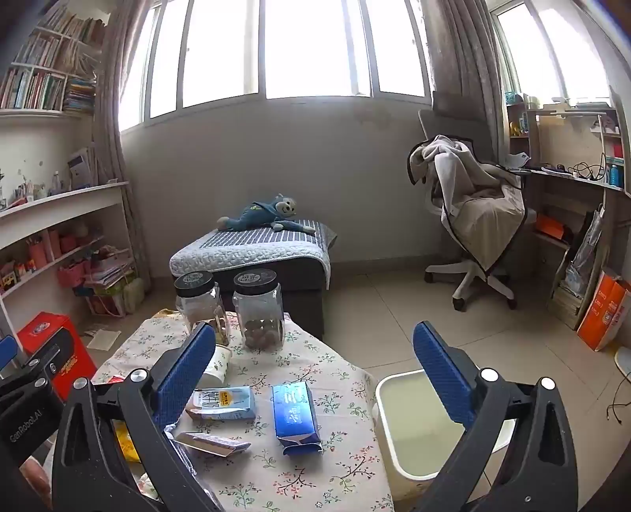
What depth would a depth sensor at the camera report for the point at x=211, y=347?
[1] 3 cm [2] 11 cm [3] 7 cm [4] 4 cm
2
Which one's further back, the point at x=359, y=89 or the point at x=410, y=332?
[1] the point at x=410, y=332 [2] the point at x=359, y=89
2
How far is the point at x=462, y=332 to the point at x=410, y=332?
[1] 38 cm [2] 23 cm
2
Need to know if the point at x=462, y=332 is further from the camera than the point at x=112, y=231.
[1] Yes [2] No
2
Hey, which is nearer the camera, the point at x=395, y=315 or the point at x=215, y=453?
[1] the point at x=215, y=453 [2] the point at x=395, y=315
1
